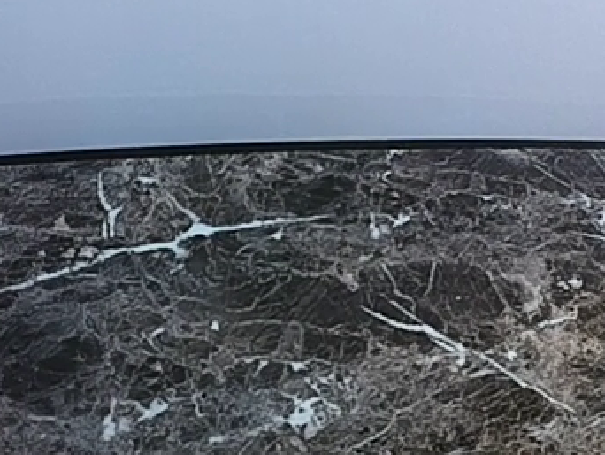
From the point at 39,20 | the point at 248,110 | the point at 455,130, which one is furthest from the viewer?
the point at 455,130

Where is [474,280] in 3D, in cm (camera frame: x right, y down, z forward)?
(13.4, 4.1, 45.7)

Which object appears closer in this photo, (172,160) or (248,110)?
(172,160)

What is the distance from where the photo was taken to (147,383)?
35.4 centimetres

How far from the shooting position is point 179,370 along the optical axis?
0.363 metres

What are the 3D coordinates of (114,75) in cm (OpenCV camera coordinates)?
(-15.2, -12.4, 46.7)

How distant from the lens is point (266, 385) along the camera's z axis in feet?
1.205

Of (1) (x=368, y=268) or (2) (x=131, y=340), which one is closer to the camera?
(2) (x=131, y=340)

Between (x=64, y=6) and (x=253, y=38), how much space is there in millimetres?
153

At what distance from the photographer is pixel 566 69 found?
575mm

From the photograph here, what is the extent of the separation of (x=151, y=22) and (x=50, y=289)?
216mm

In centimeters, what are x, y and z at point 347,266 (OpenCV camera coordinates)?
(3.3, 2.8, 44.5)

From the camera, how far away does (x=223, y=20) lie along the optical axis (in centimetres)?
45.6

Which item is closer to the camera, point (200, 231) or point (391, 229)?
point (200, 231)

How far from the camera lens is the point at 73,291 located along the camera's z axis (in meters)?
0.389

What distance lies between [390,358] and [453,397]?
0.165ft

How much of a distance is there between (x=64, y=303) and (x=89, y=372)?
0.184 feet

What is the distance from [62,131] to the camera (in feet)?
1.613

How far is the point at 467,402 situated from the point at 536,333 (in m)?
0.090

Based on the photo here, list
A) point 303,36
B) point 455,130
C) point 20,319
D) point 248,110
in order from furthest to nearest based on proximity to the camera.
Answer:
1. point 455,130
2. point 248,110
3. point 303,36
4. point 20,319

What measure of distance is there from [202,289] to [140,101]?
0.183 meters

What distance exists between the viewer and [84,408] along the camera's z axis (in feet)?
1.095

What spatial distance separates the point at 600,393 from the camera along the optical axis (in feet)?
1.310
